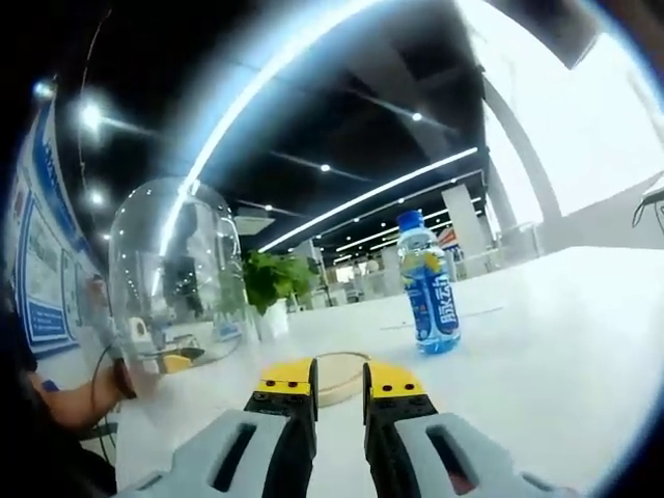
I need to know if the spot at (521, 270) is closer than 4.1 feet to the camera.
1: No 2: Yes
2: Yes
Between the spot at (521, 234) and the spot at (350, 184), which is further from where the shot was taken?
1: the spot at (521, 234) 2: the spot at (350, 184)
2: the spot at (350, 184)
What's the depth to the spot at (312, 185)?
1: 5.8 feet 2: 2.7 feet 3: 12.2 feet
3: 12.2 feet
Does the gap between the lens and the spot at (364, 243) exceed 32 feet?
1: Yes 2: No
2: No
